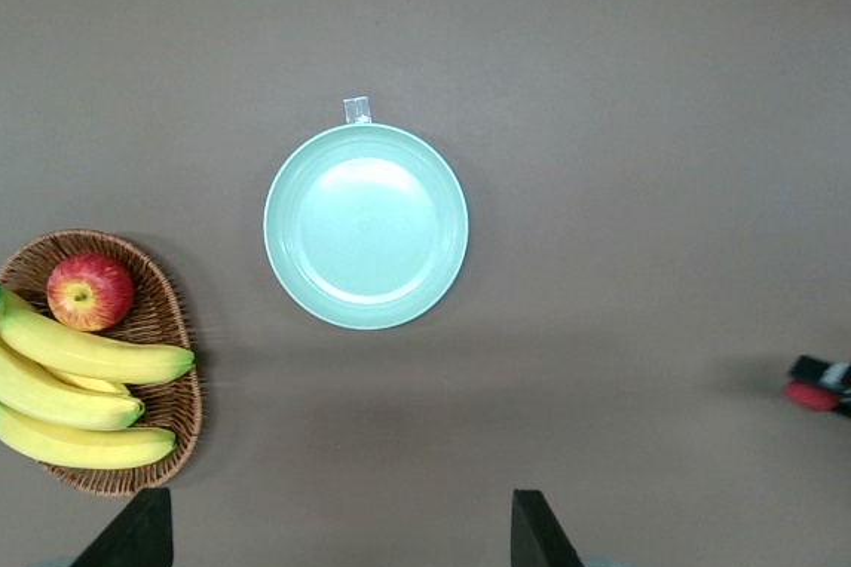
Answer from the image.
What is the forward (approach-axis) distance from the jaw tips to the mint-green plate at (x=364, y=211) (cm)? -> 41.4
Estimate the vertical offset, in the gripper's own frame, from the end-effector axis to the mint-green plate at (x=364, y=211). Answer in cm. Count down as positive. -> -9.8
